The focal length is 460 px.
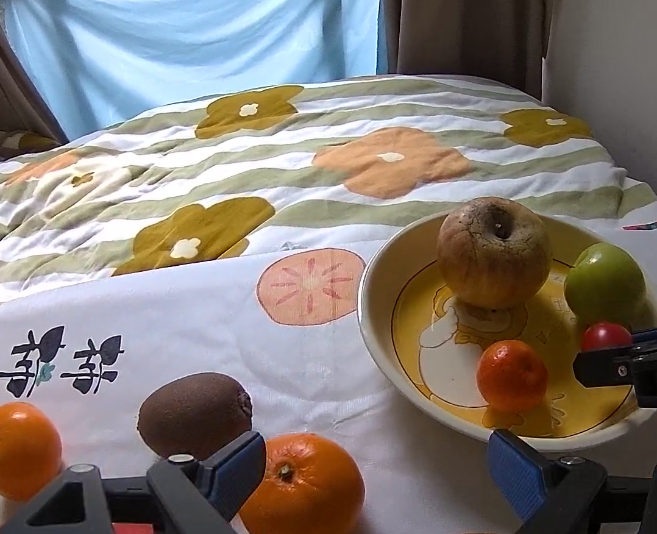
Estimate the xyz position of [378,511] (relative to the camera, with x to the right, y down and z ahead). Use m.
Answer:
(0.023, 0.118, 0.198)

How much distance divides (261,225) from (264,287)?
39.2 centimetres

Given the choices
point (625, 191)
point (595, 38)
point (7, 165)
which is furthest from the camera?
point (7, 165)

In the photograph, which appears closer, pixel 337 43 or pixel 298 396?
pixel 298 396

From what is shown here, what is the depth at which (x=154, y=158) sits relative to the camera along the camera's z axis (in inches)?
40.37

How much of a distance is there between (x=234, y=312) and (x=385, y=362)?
13.5 centimetres

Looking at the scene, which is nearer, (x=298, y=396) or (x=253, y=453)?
(x=253, y=453)

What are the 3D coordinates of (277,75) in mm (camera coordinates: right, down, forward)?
(-189, -678, 1497)

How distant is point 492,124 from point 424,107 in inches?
6.63

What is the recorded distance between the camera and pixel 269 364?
0.278m

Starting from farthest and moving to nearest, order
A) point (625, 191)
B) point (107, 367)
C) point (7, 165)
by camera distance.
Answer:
point (7, 165) > point (625, 191) > point (107, 367)

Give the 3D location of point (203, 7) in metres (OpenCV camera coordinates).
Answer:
(-0.434, -0.886, 1.313)

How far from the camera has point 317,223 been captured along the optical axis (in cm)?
70.9

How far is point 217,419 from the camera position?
21.9cm

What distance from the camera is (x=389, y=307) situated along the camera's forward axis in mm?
286

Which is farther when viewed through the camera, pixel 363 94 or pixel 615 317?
pixel 363 94

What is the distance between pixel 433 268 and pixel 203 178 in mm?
683

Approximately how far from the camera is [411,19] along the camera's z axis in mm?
1258

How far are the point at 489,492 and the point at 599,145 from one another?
0.854 m

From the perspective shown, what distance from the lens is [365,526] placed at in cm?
19.3

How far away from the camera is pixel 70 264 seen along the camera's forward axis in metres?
0.763

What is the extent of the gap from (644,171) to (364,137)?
68.7 cm

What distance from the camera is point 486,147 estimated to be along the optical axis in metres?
0.885
